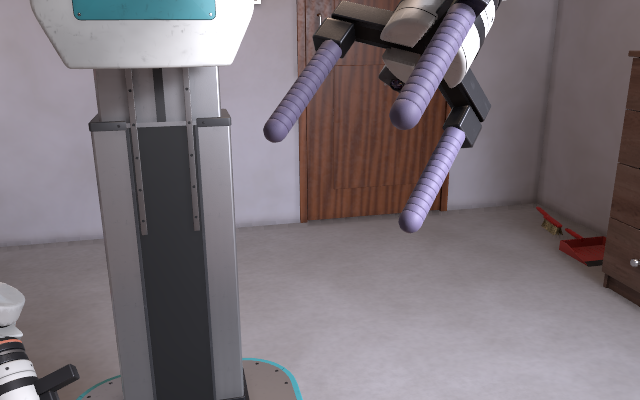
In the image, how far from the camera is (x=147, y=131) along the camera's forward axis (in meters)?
1.018

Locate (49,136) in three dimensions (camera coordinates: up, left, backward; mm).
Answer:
(307, 1306, -2745)

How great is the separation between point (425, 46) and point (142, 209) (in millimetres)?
767

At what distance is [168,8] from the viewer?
0.787 m

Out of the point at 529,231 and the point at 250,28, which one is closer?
the point at 250,28

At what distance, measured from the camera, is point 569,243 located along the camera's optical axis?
276.2 centimetres

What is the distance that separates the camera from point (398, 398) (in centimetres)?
165.7

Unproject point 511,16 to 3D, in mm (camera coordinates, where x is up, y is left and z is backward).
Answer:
(1006, -1050, -3117)

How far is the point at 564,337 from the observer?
1.977 meters

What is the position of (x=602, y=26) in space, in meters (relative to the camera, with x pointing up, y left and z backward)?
(0.867, -1.411, -2.841)

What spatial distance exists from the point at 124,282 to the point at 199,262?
145 millimetres

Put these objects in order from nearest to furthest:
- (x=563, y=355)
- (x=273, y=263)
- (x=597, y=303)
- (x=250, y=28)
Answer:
1. (x=563, y=355)
2. (x=597, y=303)
3. (x=273, y=263)
4. (x=250, y=28)

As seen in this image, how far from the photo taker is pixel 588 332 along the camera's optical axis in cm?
200.9

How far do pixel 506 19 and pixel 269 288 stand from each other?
6.497 ft

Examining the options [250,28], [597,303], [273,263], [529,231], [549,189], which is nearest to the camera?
[597,303]

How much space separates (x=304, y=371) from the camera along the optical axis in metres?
1.790

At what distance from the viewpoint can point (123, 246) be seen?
1068 millimetres

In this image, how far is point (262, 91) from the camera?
292.0 centimetres

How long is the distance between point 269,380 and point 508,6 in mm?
2583

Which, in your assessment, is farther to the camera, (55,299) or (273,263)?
(273,263)

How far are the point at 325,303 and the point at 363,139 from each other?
1164 mm

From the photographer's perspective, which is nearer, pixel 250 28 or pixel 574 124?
pixel 250 28

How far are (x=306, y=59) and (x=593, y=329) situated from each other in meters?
1.815
